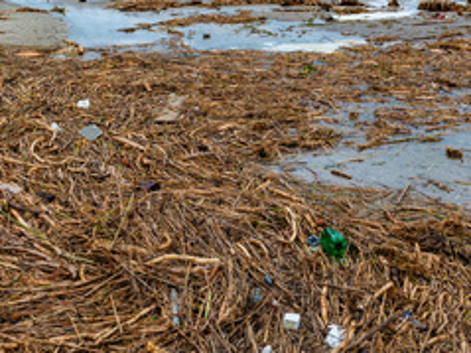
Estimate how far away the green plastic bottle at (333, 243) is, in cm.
269.0
